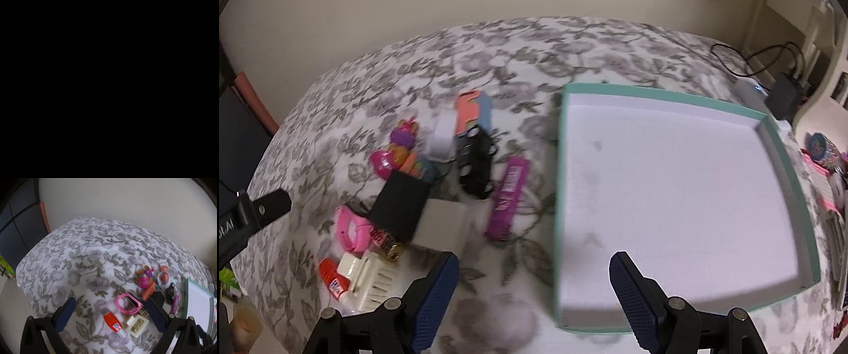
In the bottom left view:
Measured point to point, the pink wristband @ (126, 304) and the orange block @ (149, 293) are 7.0 centimetres apart.
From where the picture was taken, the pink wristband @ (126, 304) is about 21.1 centimetres away.
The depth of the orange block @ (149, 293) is 20.7 centimetres.
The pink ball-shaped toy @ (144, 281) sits 21.2 centimetres from the camera.
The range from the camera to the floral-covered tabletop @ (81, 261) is 29.2 centimetres.
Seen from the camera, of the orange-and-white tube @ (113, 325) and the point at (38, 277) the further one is the point at (38, 277).
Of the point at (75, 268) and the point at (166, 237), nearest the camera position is the point at (75, 268).
